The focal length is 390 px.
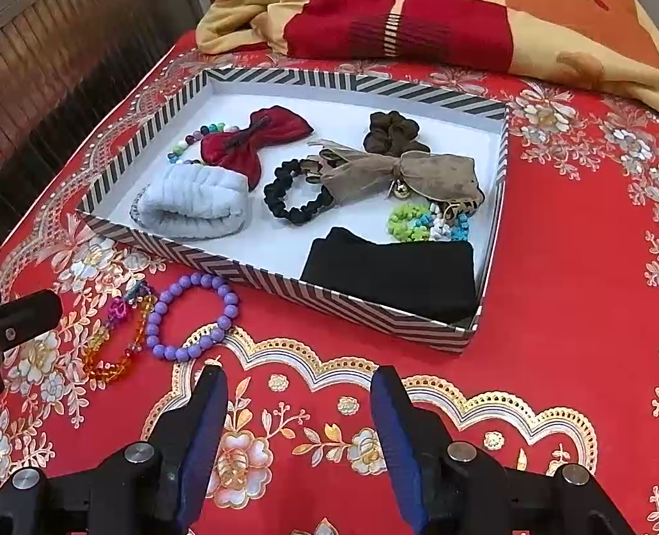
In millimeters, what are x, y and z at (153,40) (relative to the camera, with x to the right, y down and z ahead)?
(-329, -446, 616)

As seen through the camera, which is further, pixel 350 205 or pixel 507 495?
pixel 350 205

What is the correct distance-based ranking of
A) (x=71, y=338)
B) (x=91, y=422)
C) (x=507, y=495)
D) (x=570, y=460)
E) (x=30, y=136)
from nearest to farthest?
(x=507, y=495), (x=570, y=460), (x=91, y=422), (x=71, y=338), (x=30, y=136)

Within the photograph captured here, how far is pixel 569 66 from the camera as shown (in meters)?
0.34

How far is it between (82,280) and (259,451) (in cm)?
21.9

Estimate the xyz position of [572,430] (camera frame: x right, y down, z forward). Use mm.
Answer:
(151, 97, 192)

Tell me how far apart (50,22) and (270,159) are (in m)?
0.46

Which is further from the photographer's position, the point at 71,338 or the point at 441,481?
the point at 71,338

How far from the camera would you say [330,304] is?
0.774ft

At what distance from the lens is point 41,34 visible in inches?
15.45

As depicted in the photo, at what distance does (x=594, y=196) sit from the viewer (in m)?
0.29

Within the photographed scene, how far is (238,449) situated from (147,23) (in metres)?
0.75

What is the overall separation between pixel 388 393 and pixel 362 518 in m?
0.13

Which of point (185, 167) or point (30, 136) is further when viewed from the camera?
point (30, 136)

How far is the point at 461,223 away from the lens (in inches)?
10.61

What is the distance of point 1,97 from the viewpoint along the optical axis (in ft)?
1.20

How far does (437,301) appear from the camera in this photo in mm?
213

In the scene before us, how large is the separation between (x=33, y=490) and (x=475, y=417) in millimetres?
216

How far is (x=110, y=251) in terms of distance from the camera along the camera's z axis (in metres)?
0.31

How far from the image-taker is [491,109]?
31.4 cm

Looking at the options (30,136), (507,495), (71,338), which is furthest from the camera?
(30,136)

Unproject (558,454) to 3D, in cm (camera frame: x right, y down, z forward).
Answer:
(13.9, 10.8, 18.7)

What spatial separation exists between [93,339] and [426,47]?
1.442ft
